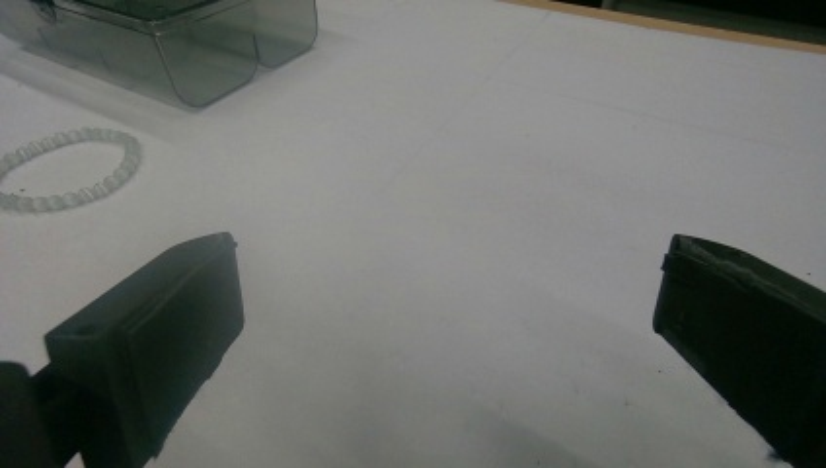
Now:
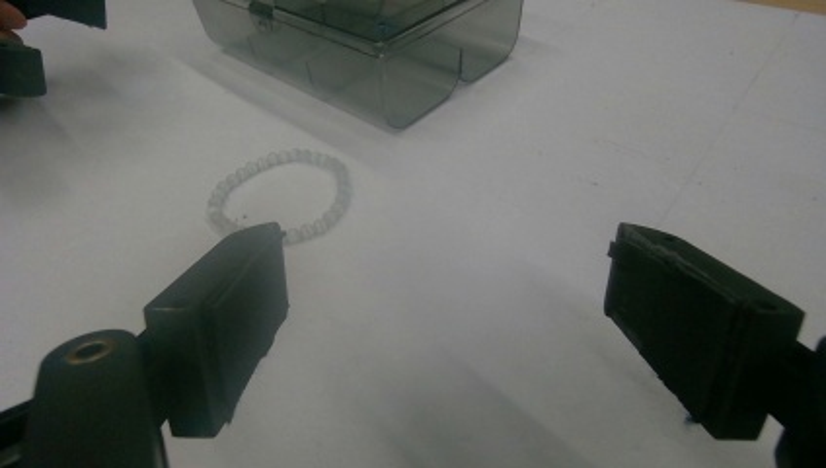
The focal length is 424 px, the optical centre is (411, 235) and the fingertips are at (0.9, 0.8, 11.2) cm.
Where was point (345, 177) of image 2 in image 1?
[134, 148]
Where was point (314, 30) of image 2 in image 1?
[91, 13]
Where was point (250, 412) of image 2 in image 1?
out of view
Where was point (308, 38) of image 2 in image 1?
[90, 23]
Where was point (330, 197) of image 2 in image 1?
[115, 165]
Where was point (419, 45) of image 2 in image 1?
[203, 28]
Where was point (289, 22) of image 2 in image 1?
[69, 8]
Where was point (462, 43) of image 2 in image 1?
[254, 30]
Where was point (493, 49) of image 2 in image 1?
[293, 38]
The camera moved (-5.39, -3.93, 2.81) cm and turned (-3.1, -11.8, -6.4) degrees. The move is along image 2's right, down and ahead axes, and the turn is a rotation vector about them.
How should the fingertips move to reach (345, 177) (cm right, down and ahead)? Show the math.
Match in image 1: (134, 148)
Lens distortion: small
With the camera's turn undone = (134, 148) rotated by (3.1, 11.8, 6.4) degrees = (253, 110)
Disparity in x = 253 - 345 = -92 px
Pixels from centre = 253 - 411 = -158 px
Depth = (focal length × move right - pixels from centre × move ahead) / disparity = (424 × (-5.39) - (-158) × 2.81) / (-92) = (-2285.36 - (-443.98)) / (-92) = -1841.38 / (-92) = 20.0 cm
Right of the camera = (x - centre x) × depth / focal length = (345 - 411) × 20.0 / 424 = -3.1 cm
Down from the camera = (y - centre y) × depth / focal length = (177 - 235) × 20.0 / 424 = -2.7 cm
From the fingertips = (right, down, depth) - fingertips = (-3.1, -2.7, 20.0) - (0.9, 0.8, 11.2) = (-4.0, -3.5, 8.8) cm
Is that point where the fingertips would close? no
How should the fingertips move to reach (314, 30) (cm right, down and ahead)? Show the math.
Match in image 1: (91, 13)
Lens distortion: small
With the camera's turn undone = (91, 13) rotated by (3.1, 11.8, 6.4) degrees = (228, -16)
Disparity in x = 228 - 314 = -86 px
Pixels from centre = 228 - 411 = -183 px
Depth = (focal length × move right - pixels from centre × move ahead) / disparity = (424 × (-5.39) - (-183) × 2.81) / (-86) = (-2285.36 - (-514.23)) / (-86) = -1771.13 / (-86) = 20.6 cm
Right of the camera = (x - centre x) × depth / focal length = (314 - 411) × 20.6 / 424 = -4.7 cm
Down from the camera = (y - centre y) × depth / focal length = (30 - 235) × 20.6 / 424 = -10.0 cm
From the fingertips = (right, down, depth) - fingertips = (-4.7, -10.0, 20.6) - (0.9, 0.8, 11.2) = (-5.6, -10.8, 9.4) cm
Is that point where the fingertips would close? no
